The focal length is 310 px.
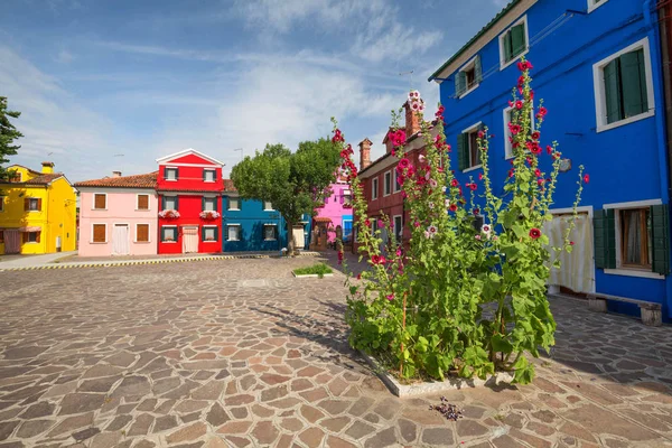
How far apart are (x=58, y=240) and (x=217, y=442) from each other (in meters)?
41.0

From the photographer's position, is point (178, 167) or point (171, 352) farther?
point (178, 167)

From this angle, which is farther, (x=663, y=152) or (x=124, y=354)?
(x=663, y=152)

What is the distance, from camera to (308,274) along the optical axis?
13.3 meters

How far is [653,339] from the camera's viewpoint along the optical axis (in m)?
5.45

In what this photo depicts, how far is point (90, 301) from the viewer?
8.89 meters

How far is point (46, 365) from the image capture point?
4.59m

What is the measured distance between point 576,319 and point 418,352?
5.07 meters

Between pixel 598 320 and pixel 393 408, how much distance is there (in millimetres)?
5988

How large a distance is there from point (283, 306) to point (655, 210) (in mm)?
8716

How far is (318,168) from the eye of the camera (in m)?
21.9

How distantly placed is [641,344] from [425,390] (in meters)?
4.40

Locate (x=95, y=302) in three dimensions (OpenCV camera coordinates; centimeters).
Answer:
(-677, 223, 873)

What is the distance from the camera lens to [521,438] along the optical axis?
284 cm

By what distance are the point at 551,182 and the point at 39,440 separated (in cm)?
605

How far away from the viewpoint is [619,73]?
7.54 metres

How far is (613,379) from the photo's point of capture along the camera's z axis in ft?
13.0

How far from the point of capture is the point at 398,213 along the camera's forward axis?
18.3m

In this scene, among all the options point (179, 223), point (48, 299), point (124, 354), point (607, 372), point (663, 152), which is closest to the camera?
point (607, 372)

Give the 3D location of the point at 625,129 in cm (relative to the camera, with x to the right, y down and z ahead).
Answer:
(682, -223, 730)

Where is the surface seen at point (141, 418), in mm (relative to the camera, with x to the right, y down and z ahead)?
(-2049, 2049, 3268)

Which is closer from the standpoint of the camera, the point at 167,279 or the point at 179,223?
the point at 167,279

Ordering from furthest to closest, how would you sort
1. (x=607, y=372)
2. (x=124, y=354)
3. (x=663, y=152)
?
(x=663, y=152)
(x=124, y=354)
(x=607, y=372)
